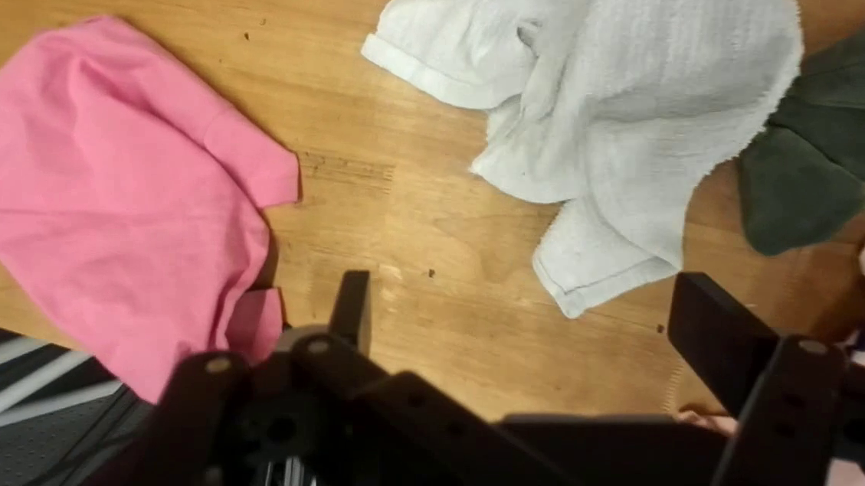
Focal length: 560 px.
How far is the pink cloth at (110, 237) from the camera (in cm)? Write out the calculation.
True size ≈ 19.5 cm
Edges: (46, 313), (227, 102)
Size in pixels = √((227 - 46)² + (313 - 102)²) = 278 px
Distance from the camera = focal length · true size / size in pixels = 560 · 19.5 / 278 = 39.3 cm
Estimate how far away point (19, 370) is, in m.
1.030
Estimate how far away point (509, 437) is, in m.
0.081
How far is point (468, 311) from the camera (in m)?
0.408
